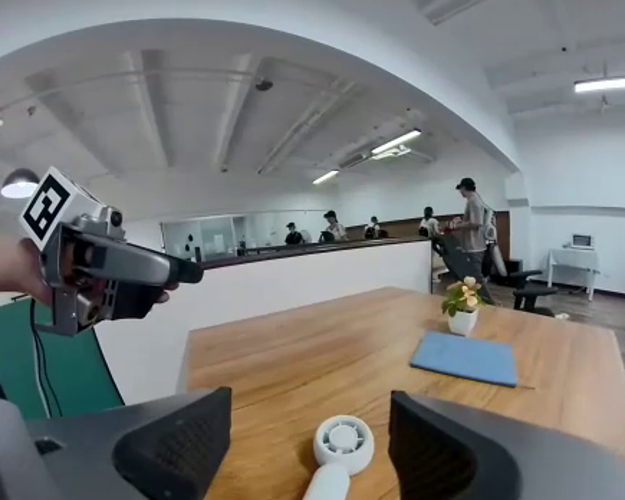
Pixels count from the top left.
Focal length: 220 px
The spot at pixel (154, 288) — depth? 0.21 m
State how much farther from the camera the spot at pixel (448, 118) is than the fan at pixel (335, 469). 1.70 m
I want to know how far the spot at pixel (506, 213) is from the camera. 3.48 m
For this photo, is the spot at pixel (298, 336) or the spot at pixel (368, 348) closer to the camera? the spot at pixel (368, 348)
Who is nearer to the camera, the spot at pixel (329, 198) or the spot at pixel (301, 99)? the spot at pixel (301, 99)
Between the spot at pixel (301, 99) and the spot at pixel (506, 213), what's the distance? 4.38 m
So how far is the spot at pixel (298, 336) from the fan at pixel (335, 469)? 0.44 m
